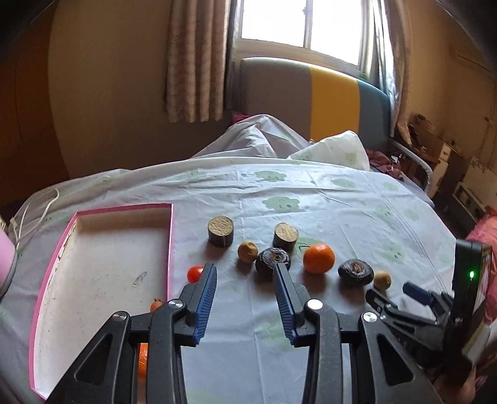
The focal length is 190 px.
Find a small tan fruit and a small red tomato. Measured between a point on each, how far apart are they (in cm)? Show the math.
Small tan fruit: at (247, 250), depth ≈ 22.8 cm
Small red tomato: at (192, 275), depth ≈ 19.6 cm
Offset in the image plane ≈ 6.5 cm
Depth offset = 22.8 − 19.6 = 3.2 cm
Straight-line distance = √(offset in the image plane² + depth offset²) = √(6.5² + 3.2²) = 7.2 cm
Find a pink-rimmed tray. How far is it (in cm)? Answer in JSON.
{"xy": [109, 263], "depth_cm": 20.8}
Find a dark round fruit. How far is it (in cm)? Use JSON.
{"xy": [273, 255], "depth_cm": 22.4}
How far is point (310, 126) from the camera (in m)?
0.956
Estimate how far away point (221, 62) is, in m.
0.725
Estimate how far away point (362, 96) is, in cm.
88.7
